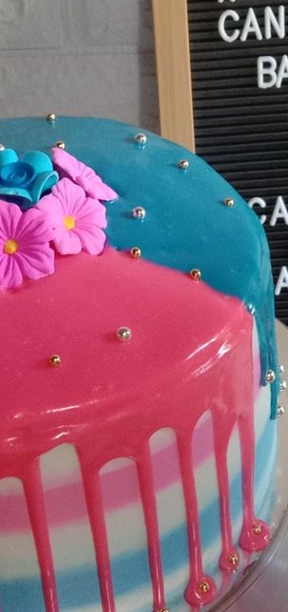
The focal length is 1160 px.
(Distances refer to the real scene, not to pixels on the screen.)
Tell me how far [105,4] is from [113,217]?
0.35 m

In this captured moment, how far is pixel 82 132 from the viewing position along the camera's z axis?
88cm

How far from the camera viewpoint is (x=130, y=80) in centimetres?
110

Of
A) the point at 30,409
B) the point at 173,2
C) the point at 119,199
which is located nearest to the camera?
the point at 30,409

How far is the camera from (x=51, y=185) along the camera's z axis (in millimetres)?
757

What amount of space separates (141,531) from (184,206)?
22 cm

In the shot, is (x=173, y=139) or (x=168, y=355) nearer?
(x=168, y=355)

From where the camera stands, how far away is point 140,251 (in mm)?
750

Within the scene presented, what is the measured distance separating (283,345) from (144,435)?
0.35m

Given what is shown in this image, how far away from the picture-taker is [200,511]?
2.54 ft

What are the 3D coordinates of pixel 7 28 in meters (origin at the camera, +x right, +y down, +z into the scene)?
(-0.13, -0.26, 1.07)

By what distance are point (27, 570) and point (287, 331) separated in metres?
0.40

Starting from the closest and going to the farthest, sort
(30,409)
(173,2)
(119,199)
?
(30,409) < (119,199) < (173,2)

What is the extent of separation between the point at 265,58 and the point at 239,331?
0.38m

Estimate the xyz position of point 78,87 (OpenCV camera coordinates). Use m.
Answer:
(-0.06, -0.21, 1.10)

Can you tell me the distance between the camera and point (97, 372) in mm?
687

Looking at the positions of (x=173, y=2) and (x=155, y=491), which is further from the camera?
(x=173, y=2)

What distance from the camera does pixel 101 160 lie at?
0.84m

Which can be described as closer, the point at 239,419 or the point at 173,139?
the point at 239,419

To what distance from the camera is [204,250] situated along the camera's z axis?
765 mm

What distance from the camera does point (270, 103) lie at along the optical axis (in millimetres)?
1046

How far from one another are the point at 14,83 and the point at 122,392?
0.50 meters

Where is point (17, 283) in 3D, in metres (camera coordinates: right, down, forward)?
(-0.08, -0.01, 0.73)
